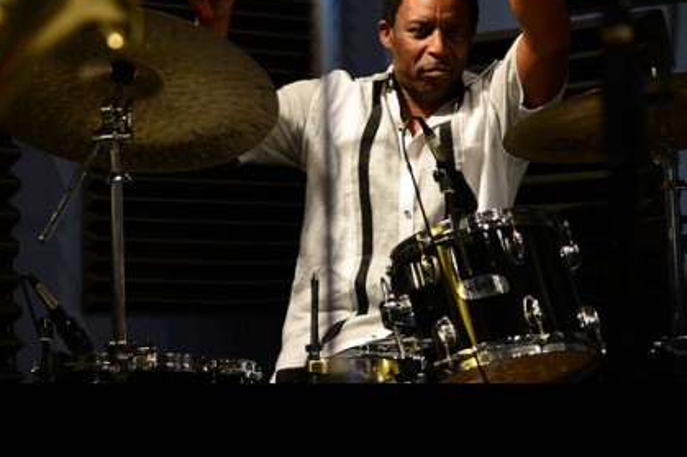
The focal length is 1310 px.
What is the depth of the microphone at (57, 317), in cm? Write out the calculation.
Opposite edges: (31, 274), (85, 354)
True size across the line of sight ≈ 24.5 cm
Apparent size = sqrt((85 - 31)^2 + (354 - 274)^2) = 97 px
Distance from the camera = focal length * true size / apparent size = 1310 * 24.5 / 97 = 330.9 cm
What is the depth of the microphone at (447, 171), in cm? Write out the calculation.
Opposite edges: (424, 119), (455, 221)
True size across the line of sight ≈ 25.5 cm
Apparent size = sqrt((455 - 424)^2 + (221 - 119)^2) = 107 px
Distance from the camera = focal length * true size / apparent size = 1310 * 25.5 / 107 = 312.2 cm
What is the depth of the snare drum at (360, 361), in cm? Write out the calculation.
Opposite edges: (276, 372), (426, 372)
True size across the line of sight ≈ 34.0 cm
Apparent size = 426 - 276 = 150 px
Distance from the camera = focal length * true size / apparent size = 1310 * 34.0 / 150 = 296.9 cm
